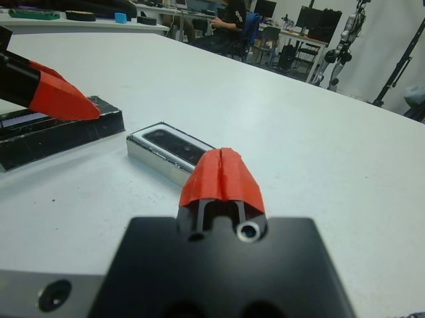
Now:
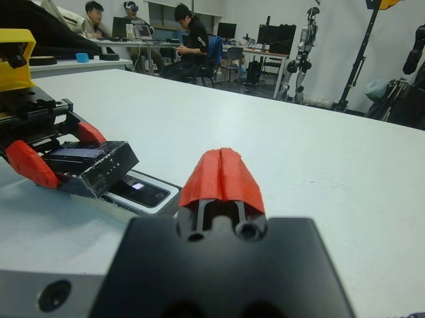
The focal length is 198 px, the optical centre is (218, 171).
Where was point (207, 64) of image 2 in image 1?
[240, 42]
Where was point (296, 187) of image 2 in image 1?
[351, 180]
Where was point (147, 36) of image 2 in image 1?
[182, 4]
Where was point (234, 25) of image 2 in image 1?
[274, 4]
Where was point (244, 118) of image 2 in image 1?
[288, 101]
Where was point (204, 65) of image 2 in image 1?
[237, 42]
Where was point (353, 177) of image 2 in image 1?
[409, 180]
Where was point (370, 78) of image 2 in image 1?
[412, 81]
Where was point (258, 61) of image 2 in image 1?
[293, 45]
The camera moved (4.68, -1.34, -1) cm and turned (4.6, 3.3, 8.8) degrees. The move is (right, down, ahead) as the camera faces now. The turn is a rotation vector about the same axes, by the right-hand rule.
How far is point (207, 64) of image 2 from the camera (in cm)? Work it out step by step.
In image 1: (240, 42)
Lens distortion: small
Corrected for the turn = (240, 42) rotated by (-4.6, -3.3, -8.8) degrees = (210, 63)
Parallax in x = 210 - 207 = 3 px, too small to triangulate
Estimated depth ~ 277.8 cm
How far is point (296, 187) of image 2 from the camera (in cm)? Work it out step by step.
In image 1: (351, 180)
Lens distortion: small
Corrected for the turn = (351, 180) rotated by (-4.6, -3.3, -8.8) degrees = (336, 176)
Parallax in x = 336 - 296 = 40 px
Pixels from centre = 336 - 218 = 118 px
Depth = (focal length * move right - pixels from centre * move ahead) / parallax = (198 * 4.68 - 118 * (-1)) / 40 = (926.64 - (-118)) / 40 = 1044.64 / 40 = 26.1 cm
